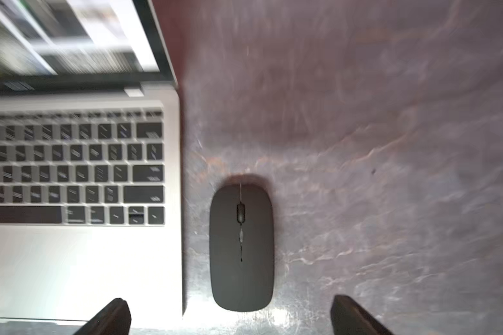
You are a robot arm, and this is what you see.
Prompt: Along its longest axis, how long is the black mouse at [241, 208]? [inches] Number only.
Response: 4.3

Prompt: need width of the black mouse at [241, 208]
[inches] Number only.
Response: 2.3

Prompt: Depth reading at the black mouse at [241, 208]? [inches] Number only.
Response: 7.7

